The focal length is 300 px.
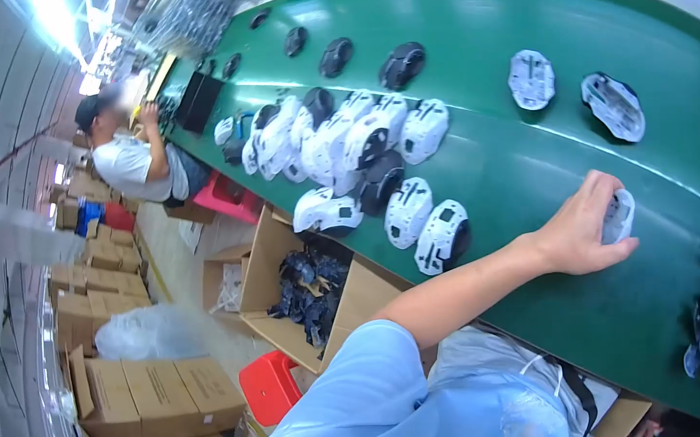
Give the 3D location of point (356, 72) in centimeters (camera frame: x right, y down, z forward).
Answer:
(3.6, -74.7, 139.5)

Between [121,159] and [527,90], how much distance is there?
1422 millimetres

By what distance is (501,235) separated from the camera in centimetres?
40.4

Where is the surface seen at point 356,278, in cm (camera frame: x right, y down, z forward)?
(1.4, 13.1, 64.2)

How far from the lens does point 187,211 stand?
196.5 cm

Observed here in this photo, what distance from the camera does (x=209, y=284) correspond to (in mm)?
1777

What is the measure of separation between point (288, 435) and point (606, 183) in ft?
1.303

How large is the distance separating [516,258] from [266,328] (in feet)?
2.481

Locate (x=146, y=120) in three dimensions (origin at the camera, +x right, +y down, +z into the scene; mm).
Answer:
(-979, -462, 1128)

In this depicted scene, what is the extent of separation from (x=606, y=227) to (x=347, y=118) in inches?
18.42

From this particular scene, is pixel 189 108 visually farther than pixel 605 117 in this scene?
Yes

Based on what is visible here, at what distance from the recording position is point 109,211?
10.446 ft

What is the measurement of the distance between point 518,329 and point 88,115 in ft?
5.489

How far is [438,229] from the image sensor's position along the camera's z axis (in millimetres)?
429

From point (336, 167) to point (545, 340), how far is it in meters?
0.464

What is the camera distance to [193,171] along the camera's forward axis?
1.328 m

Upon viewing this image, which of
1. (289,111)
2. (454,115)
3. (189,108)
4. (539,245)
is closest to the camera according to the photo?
(539,245)

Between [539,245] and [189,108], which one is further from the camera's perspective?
[189,108]

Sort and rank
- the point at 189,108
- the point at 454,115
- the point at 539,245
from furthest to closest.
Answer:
the point at 189,108
the point at 454,115
the point at 539,245

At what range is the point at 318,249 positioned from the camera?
3.086ft

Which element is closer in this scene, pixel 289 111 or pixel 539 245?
pixel 539 245

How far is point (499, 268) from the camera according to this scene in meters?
0.306

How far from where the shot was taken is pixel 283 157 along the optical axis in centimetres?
62.2
